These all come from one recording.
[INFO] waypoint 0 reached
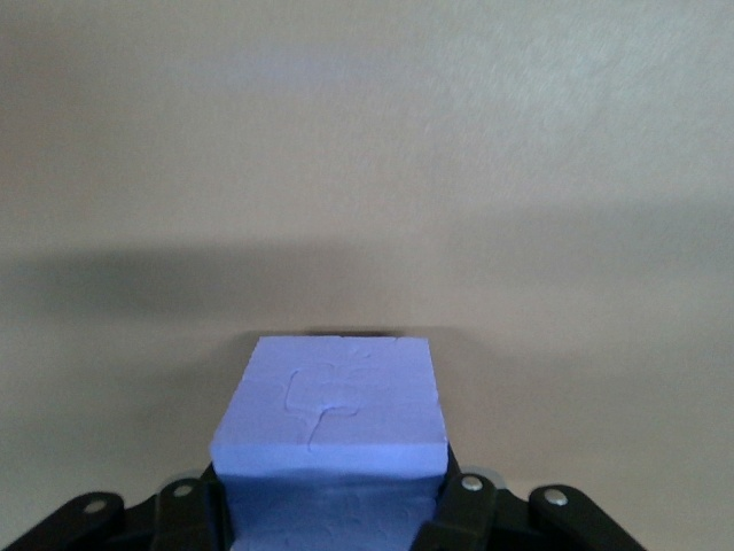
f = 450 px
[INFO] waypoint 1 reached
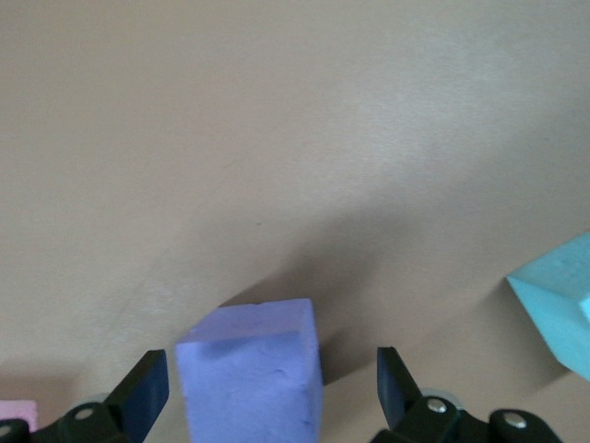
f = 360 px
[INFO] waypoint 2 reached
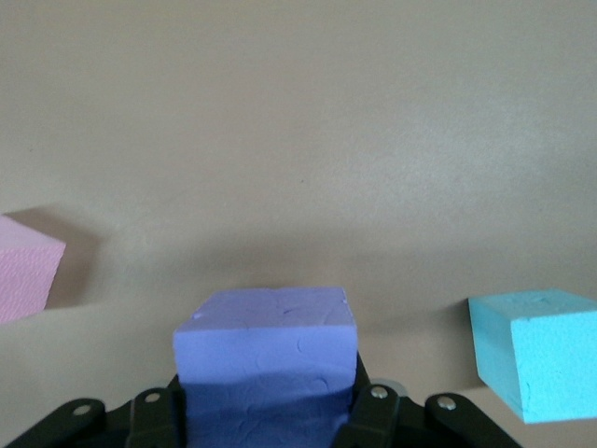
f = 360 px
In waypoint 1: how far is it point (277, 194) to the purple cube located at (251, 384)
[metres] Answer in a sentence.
My estimate is 0.107 metres.

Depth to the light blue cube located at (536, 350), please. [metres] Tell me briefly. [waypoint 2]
Close to 0.199 metres.

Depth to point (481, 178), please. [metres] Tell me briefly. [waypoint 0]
Close to 0.177 metres.

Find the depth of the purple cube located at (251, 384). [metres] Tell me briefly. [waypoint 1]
Around 0.161 metres.

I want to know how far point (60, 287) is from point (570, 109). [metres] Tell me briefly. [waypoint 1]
Around 0.330 metres, point to point.

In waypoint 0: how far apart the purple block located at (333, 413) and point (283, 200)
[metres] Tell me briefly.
Roughly 0.094 metres in a straight line.

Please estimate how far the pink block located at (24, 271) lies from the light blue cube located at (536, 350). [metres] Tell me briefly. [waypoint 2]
approx 0.337 metres

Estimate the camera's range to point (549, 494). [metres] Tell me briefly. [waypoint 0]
0.105 metres from the camera.

